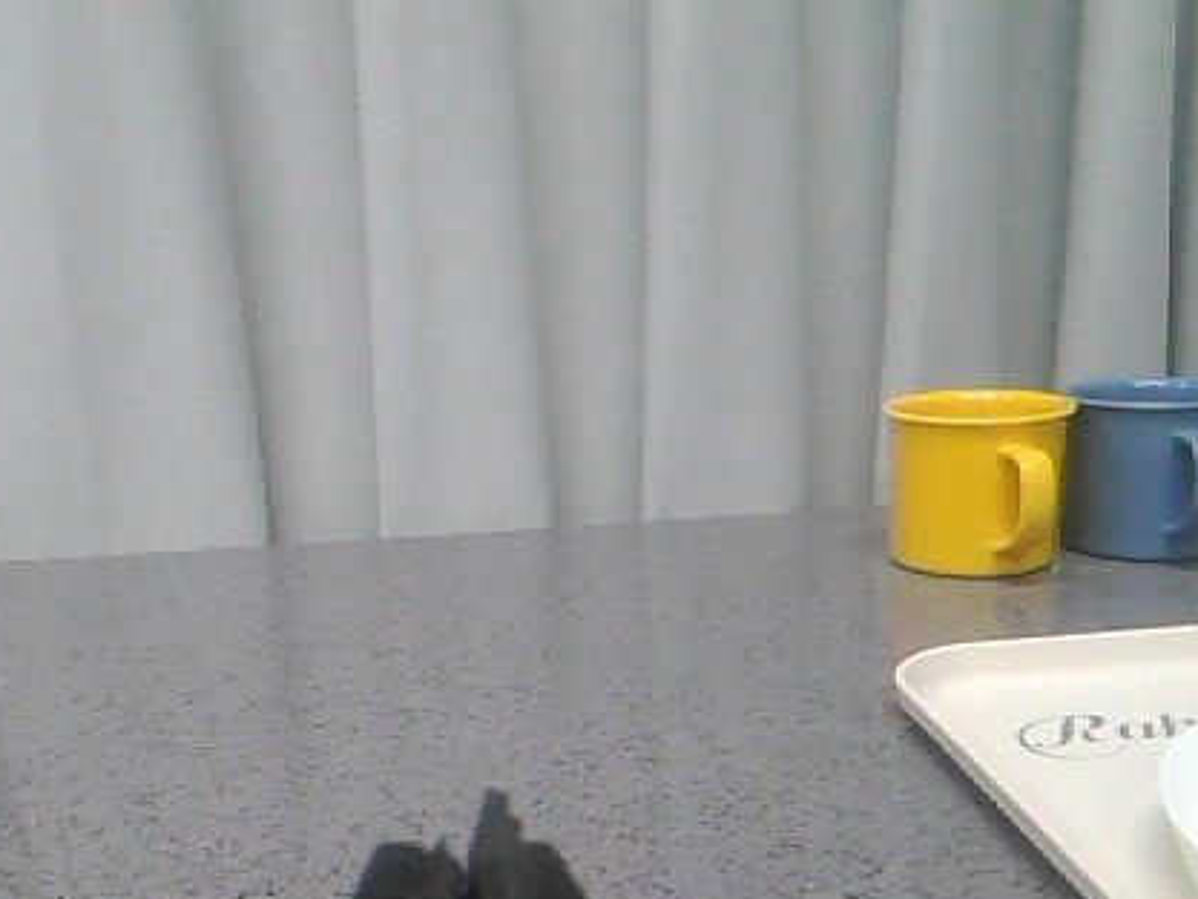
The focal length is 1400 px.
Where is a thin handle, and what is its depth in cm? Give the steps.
Pixel: (1032, 460)
Edge pixels: (1021, 552), (1031, 446)
Size in pixels = √((1031 − 1021)² + (552 − 446)²) = 106 px
Real size ≈ 4.5 cm
Distance from the camera = focal length × real size / size in pixels = 1400 × 4.5 / 106 = 59.4 cm
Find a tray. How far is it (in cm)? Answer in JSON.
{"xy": [1058, 725], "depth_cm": 42.6}
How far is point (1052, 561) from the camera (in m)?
0.602
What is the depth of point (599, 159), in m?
0.678
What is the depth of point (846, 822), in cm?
37.8
